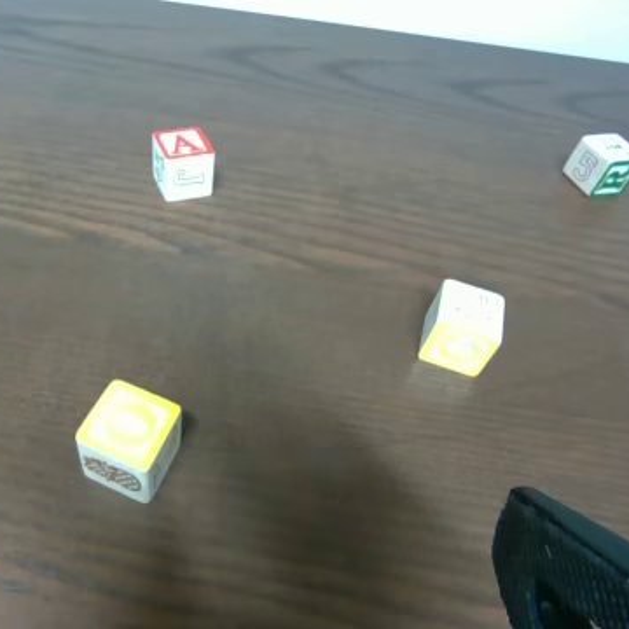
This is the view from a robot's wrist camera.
In camera coordinates, the yellow block at (131, 418) has a depth of 20.9 cm.
A gripper closing on the yellow block at (131, 418) needs an opening of about 2.9 cm.
